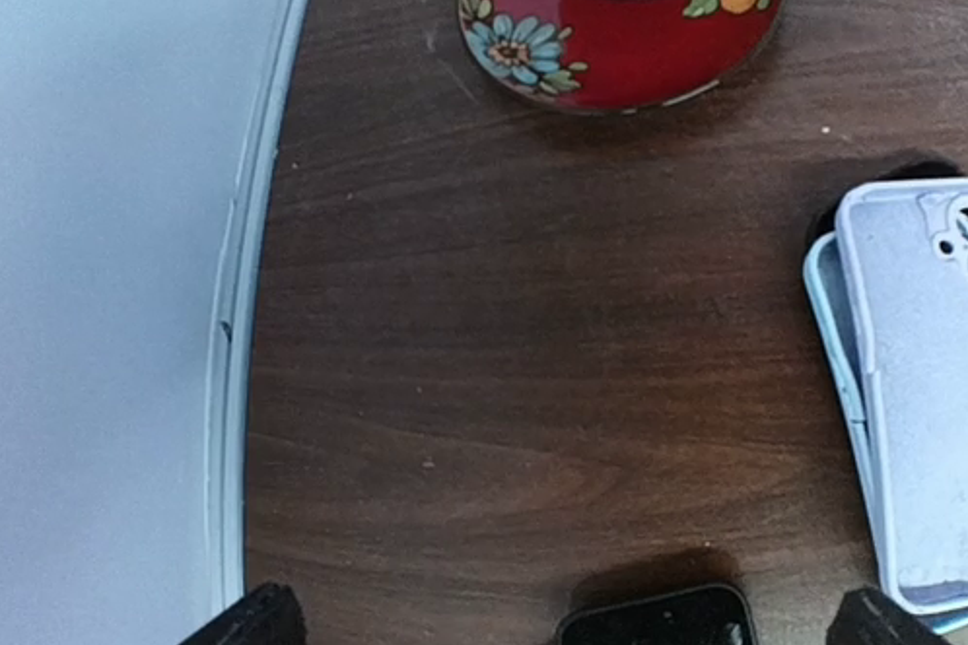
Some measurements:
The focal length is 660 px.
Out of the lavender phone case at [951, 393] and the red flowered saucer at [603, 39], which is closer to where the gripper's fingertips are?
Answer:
The lavender phone case
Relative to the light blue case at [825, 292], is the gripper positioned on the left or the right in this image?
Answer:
Left
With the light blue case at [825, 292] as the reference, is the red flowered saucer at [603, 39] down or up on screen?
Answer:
Up
